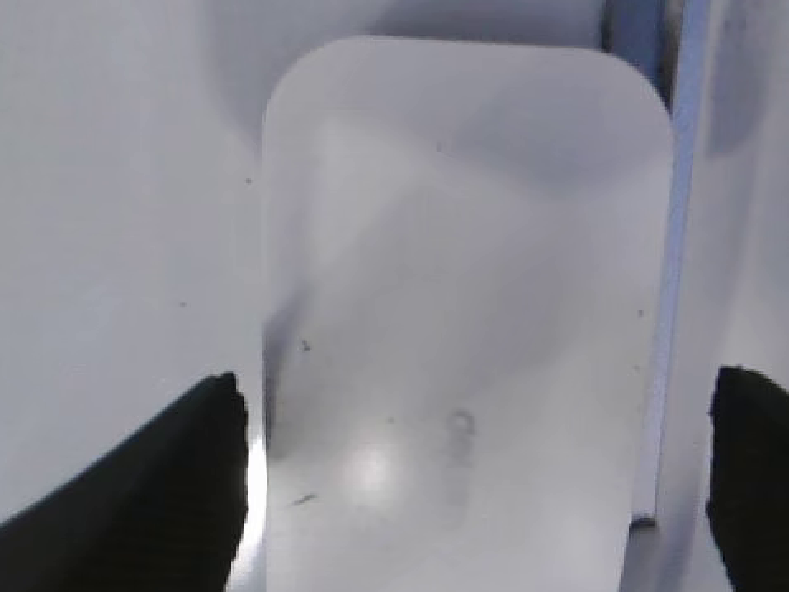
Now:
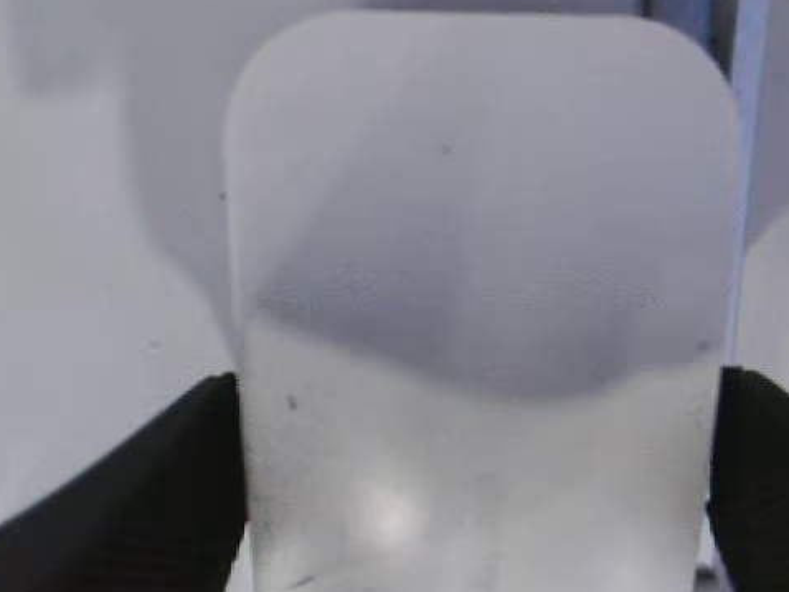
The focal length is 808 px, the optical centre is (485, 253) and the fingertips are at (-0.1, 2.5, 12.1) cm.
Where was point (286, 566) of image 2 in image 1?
[293, 485]
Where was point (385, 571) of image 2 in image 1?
[374, 492]
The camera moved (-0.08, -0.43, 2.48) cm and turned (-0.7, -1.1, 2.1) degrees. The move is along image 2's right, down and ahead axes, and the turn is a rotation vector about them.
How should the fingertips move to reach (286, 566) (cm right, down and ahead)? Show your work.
Same point in image 1: (293, 485)
Lens distortion: small
Corrected for the turn = (293, 485) rotated by (0.7, 1.1, -2.1) degrees = (318, 480)
Parallax in y = 480 − 566 = -86 px
Pixels from centre = 480 − 253 = 227 px
Depth = (focal length × move down − pixels from centre × move ahead) ÷ parallax = (808 × (-0.43) − 227 × 2.48) ÷ (-86) = (-347.44 − 562.96) ÷ (-86) = -910.4 ÷ (-86) = 10.6 cm
Right of the camera = (x − centre x) × depth ÷ focal length = (286 − 485) × 10.6 ÷ 808 = -2.6 cm
Down from the camera = (y − centre y) × depth ÷ focal length = (566 − 253) × 10.6 ÷ 808 = 4.1 cm
Offset = (right, down, depth) − fingertips = (-2.6, 4.1, 10.6) − (-0.1, 2.5, 12.1) = (-2.5, 1.6, -1.5) cm
Would the fingertips close on that exact spot? maybe
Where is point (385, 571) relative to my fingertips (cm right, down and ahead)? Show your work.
Same point in image 1: (374, 492)
Lens distortion: small
Corrected for the turn = (374, 492) rotated by (0.7, 1.1, -2.1) degrees = (399, 484)
Parallax in y = 484 − 571 = -87 px
Pixels from centre = 484 − 253 = 231 px
Depth = (focal length × move down − pixels from centre × move ahead) ÷ parallax = (808 × (-0.43) − 231 × 2.48) ÷ (-87) = (-347.44 − 572.88) ÷ (-87) = -920.32 ÷ (-87) = 10.6 cm
Right of the camera = (x − centre x) × depth ÷ focal length = (385 − 485) × 10.6 ÷ 808 = -1.3 cm
Down from the camera = (y − centre y) × depth ÷ focal length = (571 − 253) × 10.6 ÷ 808 = 4.2 cm
Offset = (right, down, depth) − fingertips = (-1.3, 4.2, 10.6) − (-0.1, 2.5, 12.1) = (-1.2, 1.7, -1.5) cm
Would the fingertips close on that exact spot? yes
